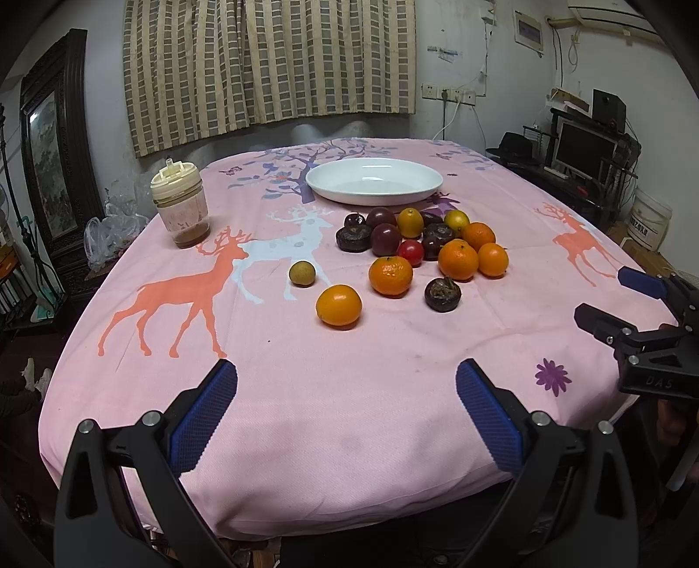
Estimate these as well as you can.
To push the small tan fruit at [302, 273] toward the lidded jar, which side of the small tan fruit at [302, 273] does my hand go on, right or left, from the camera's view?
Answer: Right.
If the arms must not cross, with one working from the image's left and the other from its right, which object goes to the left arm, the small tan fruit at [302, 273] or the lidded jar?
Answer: The lidded jar.
